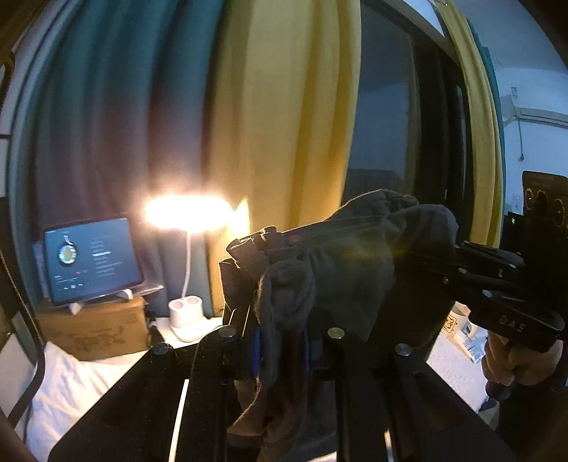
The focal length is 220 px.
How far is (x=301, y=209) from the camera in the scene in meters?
0.540

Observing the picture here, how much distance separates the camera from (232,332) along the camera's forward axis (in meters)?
0.080

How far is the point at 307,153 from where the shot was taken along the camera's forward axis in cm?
48.5

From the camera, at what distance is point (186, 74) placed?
28.5 cm

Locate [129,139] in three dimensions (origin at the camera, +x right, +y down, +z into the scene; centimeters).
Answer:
(-28.8, -18.1, 30.1)

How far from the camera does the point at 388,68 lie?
618 mm

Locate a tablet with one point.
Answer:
(92, 259)

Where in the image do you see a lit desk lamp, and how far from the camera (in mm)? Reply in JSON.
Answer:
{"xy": [187, 213], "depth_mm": 407}

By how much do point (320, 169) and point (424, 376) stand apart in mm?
494

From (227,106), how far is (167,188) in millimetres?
197

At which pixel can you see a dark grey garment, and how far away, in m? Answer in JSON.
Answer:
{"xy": [340, 262], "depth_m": 0.131}

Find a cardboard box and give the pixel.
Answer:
(96, 326)

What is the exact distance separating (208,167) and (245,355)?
15.70 inches

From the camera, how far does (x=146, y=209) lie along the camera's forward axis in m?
0.377

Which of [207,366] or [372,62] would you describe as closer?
[207,366]

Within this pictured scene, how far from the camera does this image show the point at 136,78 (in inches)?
9.79

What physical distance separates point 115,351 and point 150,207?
12.67 inches

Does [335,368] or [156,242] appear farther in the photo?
[156,242]

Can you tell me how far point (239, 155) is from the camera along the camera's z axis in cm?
38.5

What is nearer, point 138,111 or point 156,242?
point 138,111

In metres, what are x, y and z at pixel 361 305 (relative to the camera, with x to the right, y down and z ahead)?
(0.052, 0.046, 0.129)

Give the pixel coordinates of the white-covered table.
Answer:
(88,376)
